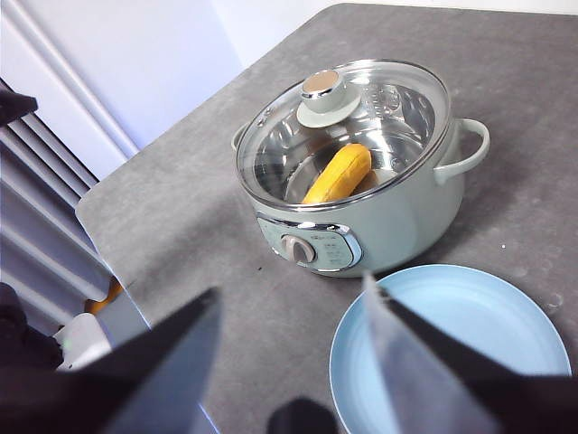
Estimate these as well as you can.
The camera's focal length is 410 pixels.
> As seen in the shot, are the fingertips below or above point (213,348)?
Above.
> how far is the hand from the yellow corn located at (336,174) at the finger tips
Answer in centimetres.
35.3 cm.
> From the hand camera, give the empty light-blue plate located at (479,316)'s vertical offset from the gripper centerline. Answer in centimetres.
15.8 cm down.
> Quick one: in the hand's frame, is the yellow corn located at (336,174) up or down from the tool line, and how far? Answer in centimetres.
5.4 cm down.
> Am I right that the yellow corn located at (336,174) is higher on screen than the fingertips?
Yes.
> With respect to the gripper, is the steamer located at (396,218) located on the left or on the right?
Right.
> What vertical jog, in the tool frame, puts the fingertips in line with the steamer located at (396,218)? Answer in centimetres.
7.0 cm down.
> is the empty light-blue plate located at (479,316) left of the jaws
No.
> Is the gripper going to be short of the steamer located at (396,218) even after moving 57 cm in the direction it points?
No.
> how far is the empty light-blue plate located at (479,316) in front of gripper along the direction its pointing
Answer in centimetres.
21.1 cm.
